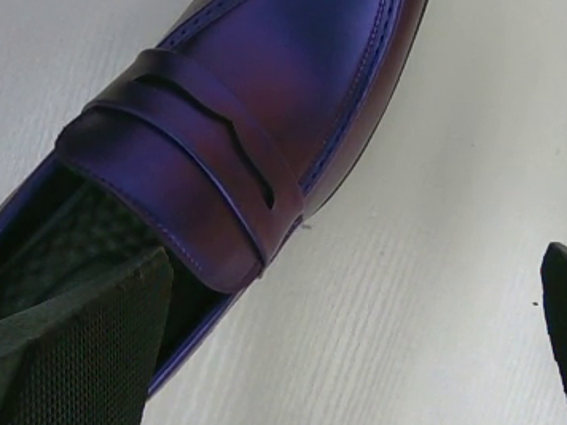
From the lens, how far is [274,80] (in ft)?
0.764

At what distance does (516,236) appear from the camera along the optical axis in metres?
0.319

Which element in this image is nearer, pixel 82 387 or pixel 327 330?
pixel 82 387

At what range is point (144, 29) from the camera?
283mm

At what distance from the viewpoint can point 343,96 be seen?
247 millimetres

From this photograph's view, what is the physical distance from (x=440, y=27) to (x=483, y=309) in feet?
0.483

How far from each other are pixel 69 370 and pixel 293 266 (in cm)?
20.6

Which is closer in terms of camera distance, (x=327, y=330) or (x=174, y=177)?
(x=174, y=177)

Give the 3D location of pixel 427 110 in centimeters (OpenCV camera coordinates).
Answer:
(7.2, -5.1, 30.4)

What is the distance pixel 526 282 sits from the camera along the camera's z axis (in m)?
0.321

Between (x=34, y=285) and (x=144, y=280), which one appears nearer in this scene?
(x=144, y=280)

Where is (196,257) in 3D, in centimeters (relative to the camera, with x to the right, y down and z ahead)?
(-2.7, 1.4, 20.8)

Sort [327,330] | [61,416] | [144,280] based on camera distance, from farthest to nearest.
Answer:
[327,330], [144,280], [61,416]

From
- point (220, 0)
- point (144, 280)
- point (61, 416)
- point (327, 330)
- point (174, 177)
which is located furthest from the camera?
point (327, 330)

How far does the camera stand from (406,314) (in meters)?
0.316

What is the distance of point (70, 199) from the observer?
0.254 metres

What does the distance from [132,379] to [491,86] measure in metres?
0.243

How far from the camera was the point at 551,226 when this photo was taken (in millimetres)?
321

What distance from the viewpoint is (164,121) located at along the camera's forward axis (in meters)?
0.206

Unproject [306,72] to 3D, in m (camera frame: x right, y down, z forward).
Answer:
(0.009, -0.054, 0.239)

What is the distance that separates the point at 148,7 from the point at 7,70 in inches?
2.59

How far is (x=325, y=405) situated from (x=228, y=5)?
0.197m

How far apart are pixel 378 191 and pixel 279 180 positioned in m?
0.090
